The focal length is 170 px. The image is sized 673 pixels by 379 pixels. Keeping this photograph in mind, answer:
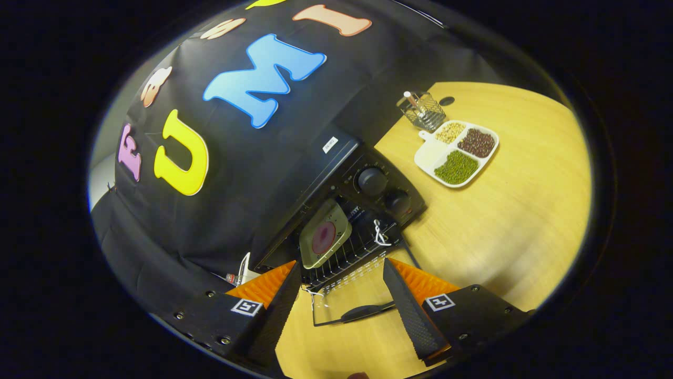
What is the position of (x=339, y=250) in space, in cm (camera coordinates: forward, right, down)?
(29.6, 0.4, 12.0)

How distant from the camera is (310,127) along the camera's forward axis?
0.465 metres

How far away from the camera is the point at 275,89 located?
1.202 feet

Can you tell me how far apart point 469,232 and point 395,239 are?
0.404ft

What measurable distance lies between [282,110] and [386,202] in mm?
406

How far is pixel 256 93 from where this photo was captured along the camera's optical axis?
1.163 feet

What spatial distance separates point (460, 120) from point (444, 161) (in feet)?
0.494

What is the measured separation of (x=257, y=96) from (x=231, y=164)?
0.809 feet

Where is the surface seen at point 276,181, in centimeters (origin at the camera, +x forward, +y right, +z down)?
(52.3, -20.0, -4.3)

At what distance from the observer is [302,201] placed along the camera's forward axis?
214 millimetres

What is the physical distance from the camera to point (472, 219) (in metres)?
0.195

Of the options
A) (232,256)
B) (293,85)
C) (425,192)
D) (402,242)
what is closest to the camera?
(402,242)

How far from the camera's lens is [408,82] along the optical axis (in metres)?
0.444

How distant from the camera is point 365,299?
23.9 centimetres

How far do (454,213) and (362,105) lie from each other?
44.3 centimetres

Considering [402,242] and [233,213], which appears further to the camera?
[233,213]

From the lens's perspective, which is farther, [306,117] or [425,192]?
[306,117]

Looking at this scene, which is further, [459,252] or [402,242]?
[402,242]

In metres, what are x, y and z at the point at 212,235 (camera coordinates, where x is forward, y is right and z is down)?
(0.560, -0.546, 0.206)

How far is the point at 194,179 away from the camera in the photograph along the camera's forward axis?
1.347 ft

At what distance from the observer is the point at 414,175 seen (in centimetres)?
35.2

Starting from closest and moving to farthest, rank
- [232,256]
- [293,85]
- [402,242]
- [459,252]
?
[459,252]
[402,242]
[293,85]
[232,256]
